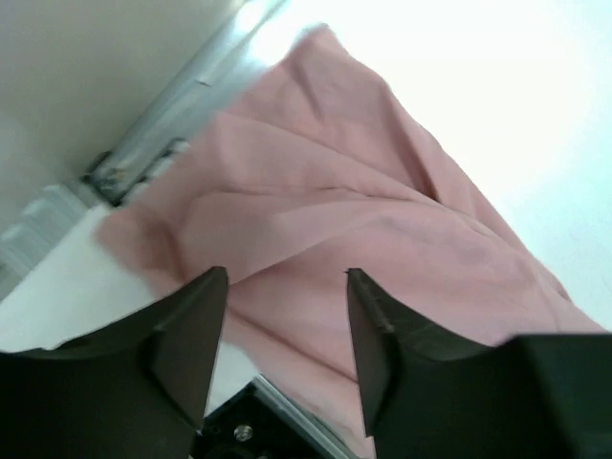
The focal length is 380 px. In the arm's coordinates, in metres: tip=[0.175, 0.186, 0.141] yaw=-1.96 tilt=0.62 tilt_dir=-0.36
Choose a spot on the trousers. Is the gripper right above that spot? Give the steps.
Trousers: at (382, 229)
Where the gripper would land: (295, 217)
Offset right in the picture ≈ 0.061 m
Offset up in the picture ≈ -0.012 m
Picture right, in the arm's axes = (cos(yaw), sin(yaw)) = (cos(-1.96), sin(-1.96)) = (-0.379, -0.925)
Picture up, in the arm's axes = (-sin(yaw), cos(yaw)) = (0.925, -0.379)
Move = offset right * picture right + offset up * picture up = 0.061 * (-0.379, -0.925) + (-0.012) * (0.925, -0.379) = (-0.034, -0.052) m
Target = tip + move = (0.175, 0.186) + (-0.034, -0.052) = (0.141, 0.134) m
Length of the move = sqrt((-0.034)^2 + (-0.052)^2) = 0.062 m
Lined up (within 0.02 m)? 0.062 >= 0.02, so no
